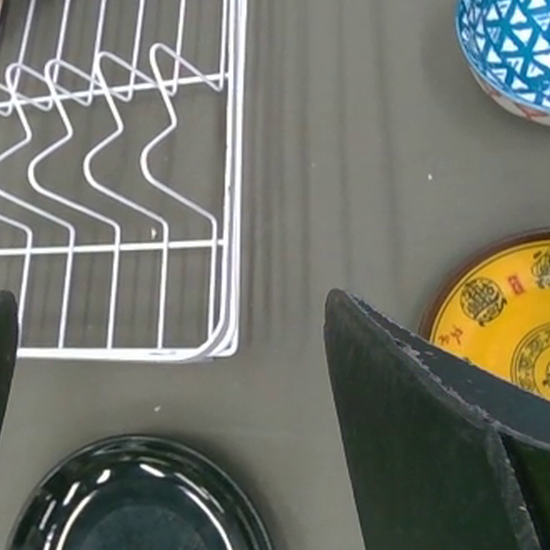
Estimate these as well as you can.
If the right half of the photo were blacked out, could you still see the part of the plate at (140,525)?
A. no
B. yes
=> B
In a 1x2 grid whose cells are indexed by decreasing x, which cell contains the plate at (140,525), column 0 or column 1?
A. column 1
B. column 0
=> A
